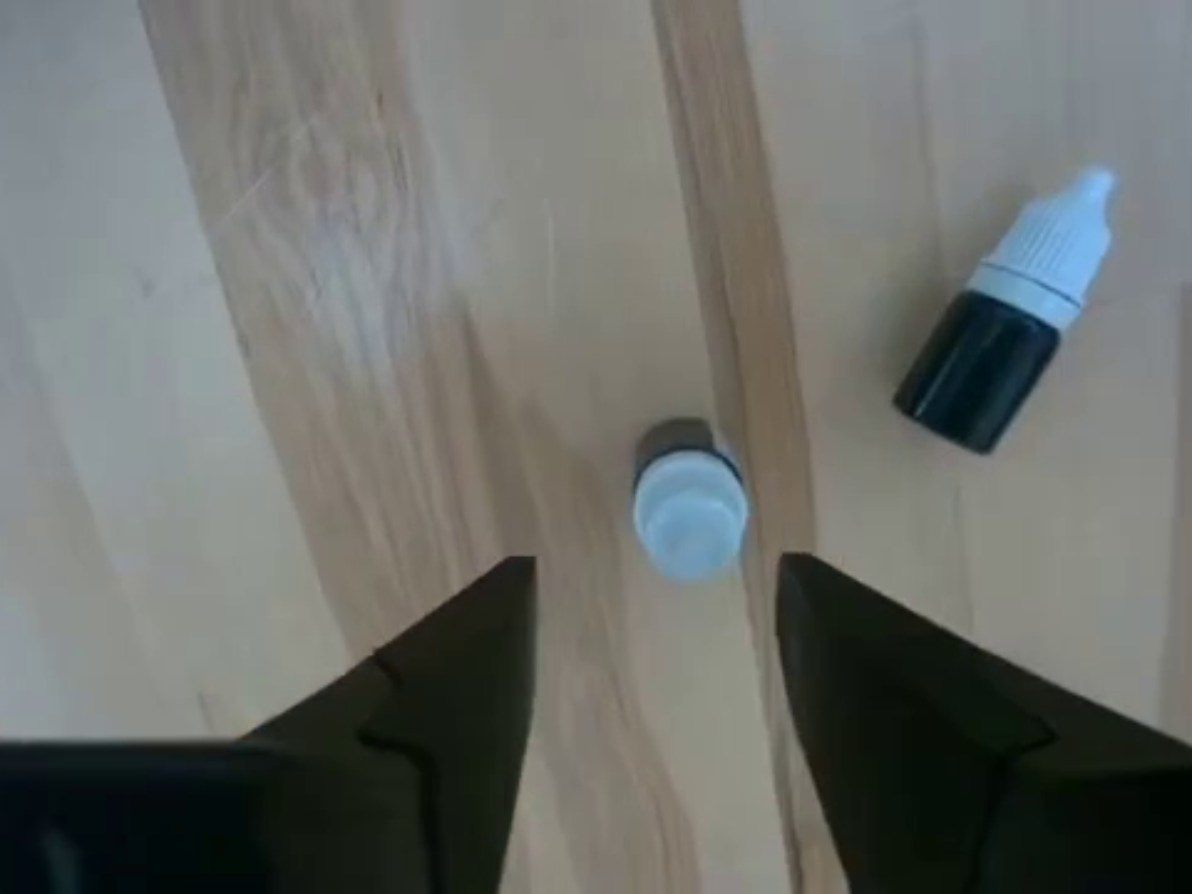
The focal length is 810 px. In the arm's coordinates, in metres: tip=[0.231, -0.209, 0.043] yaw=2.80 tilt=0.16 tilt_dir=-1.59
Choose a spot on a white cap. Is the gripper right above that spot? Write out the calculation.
White cap: pixel (691, 505)
Spot straight below the gripper: (661, 559)
Gap right in the image ≈ 0.005 m
Gap up in the image ≈ 0.008 m
Image right, in the arm's axes = (cos(yaw), sin(yaw)) = (cos(2.80), sin(2.80)) = (-0.942, 0.335)
Image up, in the arm's axes = (-sin(yaw), cos(yaw)) = (-0.335, -0.942)
Move = gap right · image right + gap up · image up = 0.005 · (-0.942, 0.335) + 0.008 · (-0.335, -0.942) = (-0.007, -0.006) m
Target = tip + move = (0.231, -0.209) + (-0.007, -0.006) = (0.224, -0.215) m
Distance to move = √((-0.007)² + (-0.006)²) = 0.009 m
Lined up (within 0.02 m)? 0.009 < 0.02, so yes
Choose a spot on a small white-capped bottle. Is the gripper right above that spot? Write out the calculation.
Small white-capped bottle: pixel (989, 348)
Spot straight below the gripper: (661, 559)
Gap right in the image ≈ 0.055 m
Gap up in the image ≈ 0.031 m
Image right, in the arm's axes = (cos(yaw), sin(yaw)) = (cos(2.80), sin(2.80)) = (-0.942, 0.335)
Image up, in the arm's axes = (-sin(yaw), cos(yaw)) = (-0.335, -0.942)
Move = gap right · image right + gap up · image up = 0.055 · (-0.942, 0.335) + 0.031 · (-0.335, -0.942) = (-0.062, -0.011) m
Target = tip + move = (0.231, -0.209) + (-0.062, -0.011) = (0.169, -0.220) m
Distance to move = √((-0.062)² + (-0.011)²) = 0.063 m
Lined up (within 0.02 m)? 0.063 ≥ 0.02, so no
